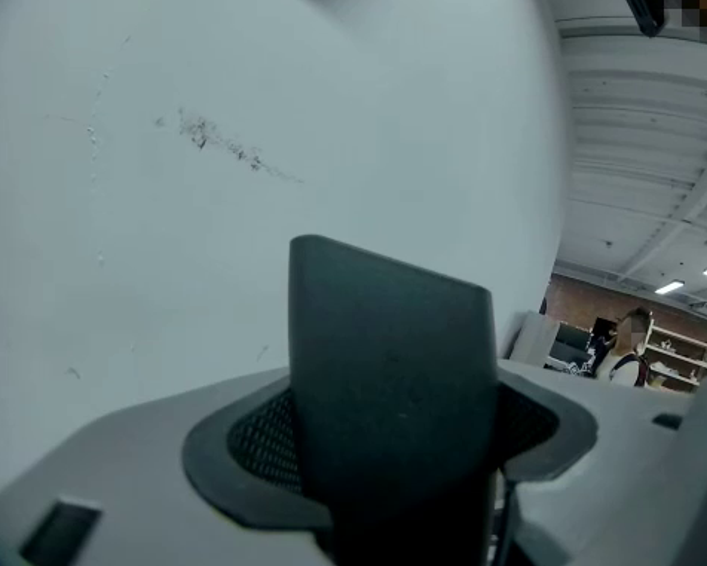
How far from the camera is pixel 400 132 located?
8.34 inches

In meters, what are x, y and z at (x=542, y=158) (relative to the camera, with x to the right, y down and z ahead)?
(0.684, -0.458, 0.562)

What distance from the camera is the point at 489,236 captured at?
16.47 inches

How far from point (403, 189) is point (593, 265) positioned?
20.837 feet

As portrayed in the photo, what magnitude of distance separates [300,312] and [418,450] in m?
0.073

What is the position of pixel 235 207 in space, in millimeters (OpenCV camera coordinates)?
(-89, -54, 157)

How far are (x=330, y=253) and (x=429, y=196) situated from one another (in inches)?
9.21

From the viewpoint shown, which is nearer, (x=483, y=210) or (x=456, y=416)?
(x=456, y=416)

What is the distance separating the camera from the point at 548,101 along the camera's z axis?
1.653 ft

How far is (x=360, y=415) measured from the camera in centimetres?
8.3

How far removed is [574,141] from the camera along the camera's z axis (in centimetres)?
111.6

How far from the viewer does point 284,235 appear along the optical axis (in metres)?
0.185

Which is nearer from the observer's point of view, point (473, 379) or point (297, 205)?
point (473, 379)

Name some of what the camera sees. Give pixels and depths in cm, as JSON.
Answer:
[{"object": "black nozzle", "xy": [391, 358], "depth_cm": 8.5}]

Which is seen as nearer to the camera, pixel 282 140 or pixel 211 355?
pixel 282 140

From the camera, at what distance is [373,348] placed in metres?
0.086

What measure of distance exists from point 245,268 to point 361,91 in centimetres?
19.1

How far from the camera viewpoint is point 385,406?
8.3 centimetres
